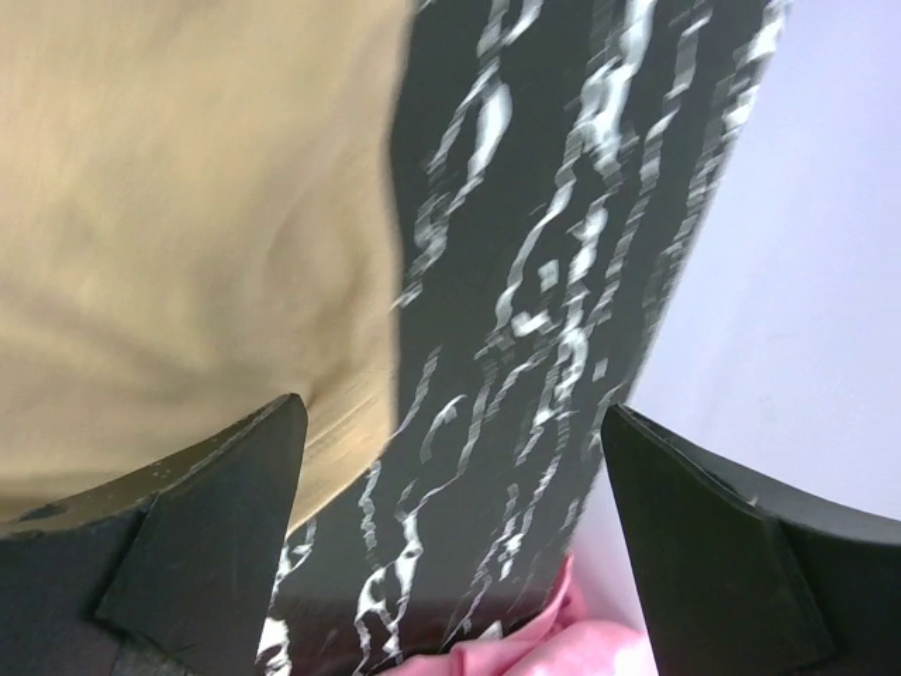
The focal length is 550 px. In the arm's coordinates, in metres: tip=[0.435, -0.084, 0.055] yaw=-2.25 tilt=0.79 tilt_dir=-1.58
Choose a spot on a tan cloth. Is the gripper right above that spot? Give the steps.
Tan cloth: pixel (199, 247)
Spot straight below the gripper: (371, 365)
Gap right in the picture ≈ -0.046 m
Gap up in the picture ≈ 0.045 m
Picture right, in the arm's axes = (cos(yaw), sin(yaw)) = (cos(-2.25), sin(-2.25)) = (-0.628, -0.778)
Picture up, in the arm's axes = (-sin(yaw), cos(yaw)) = (0.778, -0.628)
Move = gap right × picture right + gap up × picture up = -0.046 × (-0.628, -0.778) + 0.045 × (0.778, -0.628) = (0.064, 0.008) m
Target = tip + move = (0.435, -0.084) + (0.064, 0.008) = (0.499, -0.076) m
Length of the move = √(0.064² + 0.008²) = 0.064 m
Lined up (within 0.02 m)? 0.064 ≥ 0.02, so no
